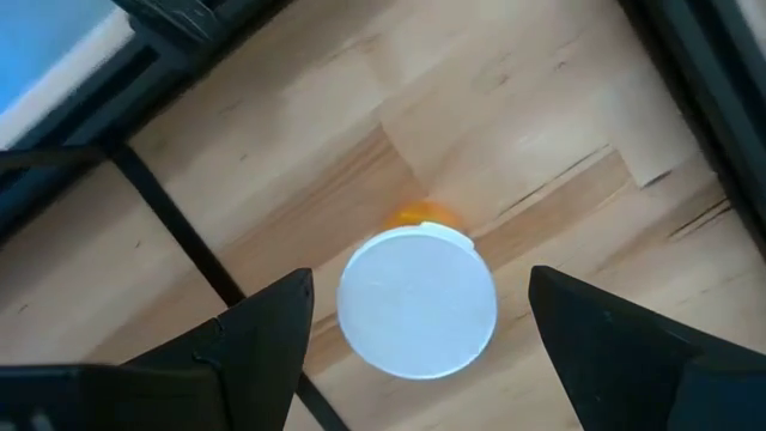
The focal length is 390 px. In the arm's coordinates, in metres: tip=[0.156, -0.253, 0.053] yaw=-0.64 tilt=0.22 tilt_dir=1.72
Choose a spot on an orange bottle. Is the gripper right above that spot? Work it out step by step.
Orange bottle: at (418, 301)
Spot straight below the gripper: (426, 282)
Gap right in the image ≈ -0.002 m
Gap up in the image ≈ -0.005 m
Image right, in the arm's axes = (cos(yaw), sin(yaw)) = (cos(-0.64), sin(-0.64)) = (0.802, -0.597)
Image up, in the arm's axes = (-sin(yaw), cos(yaw)) = (0.597, 0.802)
Move = gap right · image right + gap up · image up = -0.002 · (0.802, -0.597) + (-0.005) · (0.597, 0.802) = (-0.005, -0.003) m
Goal = tip + move = (0.156, -0.253) + (-0.005, -0.003) = (0.151, -0.256) m
Distance to move = √((-0.005)² + (-0.003)²) = 0.006 m
Lined up (within 0.02 m)? 0.006 < 0.02, so yes
